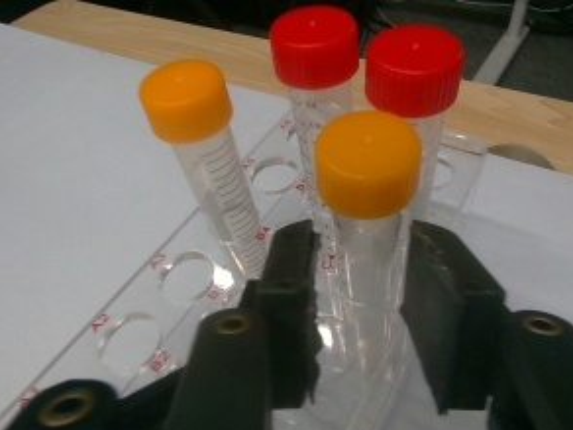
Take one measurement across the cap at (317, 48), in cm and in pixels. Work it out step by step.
Real size ~ 2.0 cm
Edge pixels: (271, 48), (358, 48)
Size in the image = 358 - 271 = 87 px
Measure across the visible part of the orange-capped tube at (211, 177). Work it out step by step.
Real size ~ 6.1 cm
Edge pixels: (173, 64), (243, 273)
Size in the image = sqrt((243 - 173)**2 + (273 - 64)**2) = 220 px
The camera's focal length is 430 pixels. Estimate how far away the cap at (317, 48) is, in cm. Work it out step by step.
Distance from the camera = focal length * real size / size in the image = 430 * 2.0 / 87 = 9.9 cm
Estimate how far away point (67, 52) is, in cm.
37.8
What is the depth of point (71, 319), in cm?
20.5
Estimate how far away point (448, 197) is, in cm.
14.4
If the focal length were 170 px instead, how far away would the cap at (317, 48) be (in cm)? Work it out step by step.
Distance from the camera = focal length * real size / size in the image = 170 * 2.0 / 87 = 3.9 cm
